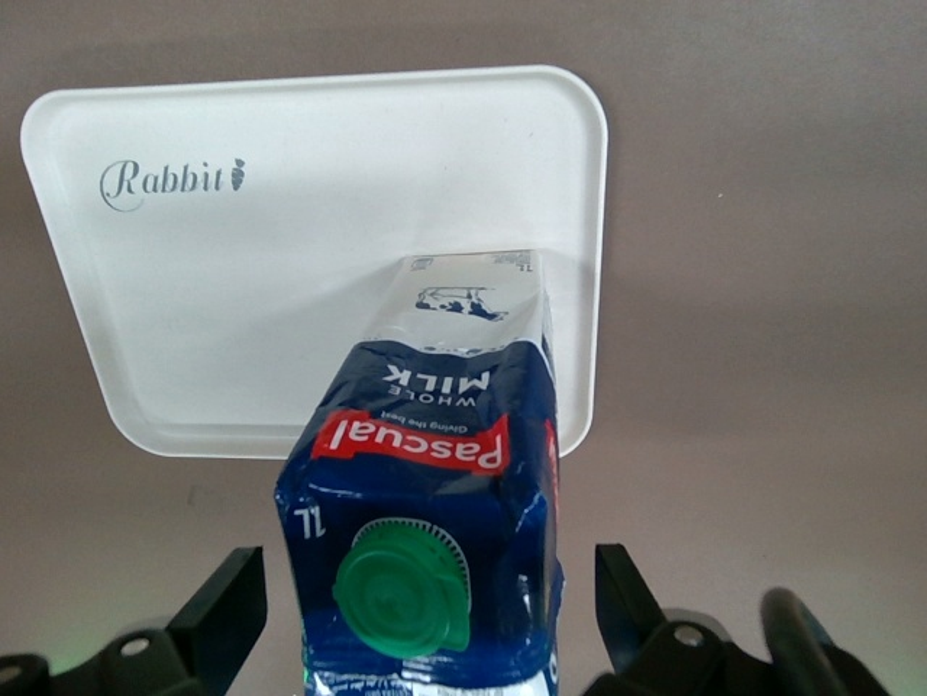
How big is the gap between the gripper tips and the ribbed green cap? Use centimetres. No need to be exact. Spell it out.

four centimetres

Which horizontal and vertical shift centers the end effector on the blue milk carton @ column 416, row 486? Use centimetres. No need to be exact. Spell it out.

left zero centimetres; up three centimetres

